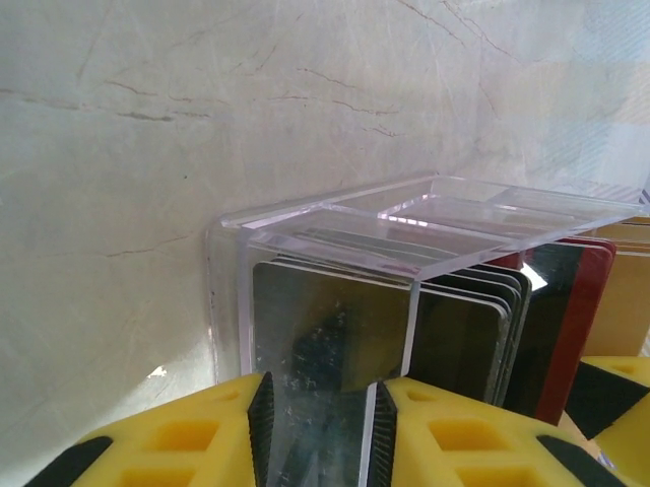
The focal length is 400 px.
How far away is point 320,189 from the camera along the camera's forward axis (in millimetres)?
113

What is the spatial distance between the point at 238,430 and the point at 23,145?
5.8 centimetres

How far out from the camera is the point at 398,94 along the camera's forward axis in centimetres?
12.4

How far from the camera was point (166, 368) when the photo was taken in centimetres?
9.6

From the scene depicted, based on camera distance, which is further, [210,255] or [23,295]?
[210,255]

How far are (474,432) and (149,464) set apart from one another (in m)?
0.052

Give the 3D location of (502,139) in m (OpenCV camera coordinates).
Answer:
(0.084, -0.049, 0.183)

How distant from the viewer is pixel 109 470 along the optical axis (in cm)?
5.4

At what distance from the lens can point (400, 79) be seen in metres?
0.123

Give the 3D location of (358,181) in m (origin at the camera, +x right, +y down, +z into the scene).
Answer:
(0.012, -0.020, 0.123)

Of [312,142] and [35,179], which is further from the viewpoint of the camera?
[312,142]

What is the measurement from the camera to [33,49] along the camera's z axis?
62 millimetres

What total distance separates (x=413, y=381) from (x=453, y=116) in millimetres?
106

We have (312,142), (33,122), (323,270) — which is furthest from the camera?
(312,142)

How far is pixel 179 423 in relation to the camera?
6.8cm

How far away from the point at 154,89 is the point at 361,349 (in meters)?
0.066

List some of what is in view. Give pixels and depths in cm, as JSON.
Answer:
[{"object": "silver card", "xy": [325, 325], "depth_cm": 8.8}]

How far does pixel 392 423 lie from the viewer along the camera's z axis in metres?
0.072
